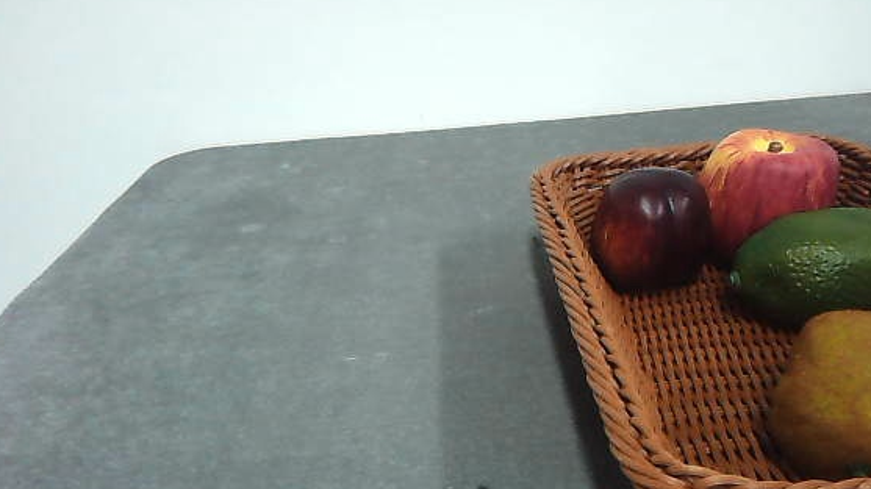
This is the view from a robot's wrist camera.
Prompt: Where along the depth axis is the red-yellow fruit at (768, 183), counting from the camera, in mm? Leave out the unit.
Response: 357

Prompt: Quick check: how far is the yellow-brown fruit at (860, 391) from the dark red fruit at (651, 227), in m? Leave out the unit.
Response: 0.141

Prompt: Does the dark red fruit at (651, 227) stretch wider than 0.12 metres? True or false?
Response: False.

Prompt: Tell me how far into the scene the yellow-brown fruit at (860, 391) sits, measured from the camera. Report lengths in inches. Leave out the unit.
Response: 9.5

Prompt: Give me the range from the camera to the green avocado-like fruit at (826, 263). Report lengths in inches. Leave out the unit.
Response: 12.5

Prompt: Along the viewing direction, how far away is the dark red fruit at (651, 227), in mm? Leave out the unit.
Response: 354

